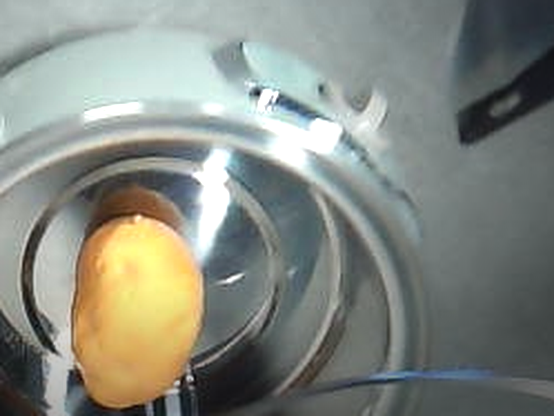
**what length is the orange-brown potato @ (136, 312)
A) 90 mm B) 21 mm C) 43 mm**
A) 90 mm

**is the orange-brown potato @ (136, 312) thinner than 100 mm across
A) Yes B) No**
A) Yes

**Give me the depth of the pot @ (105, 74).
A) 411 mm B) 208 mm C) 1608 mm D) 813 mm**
A) 411 mm

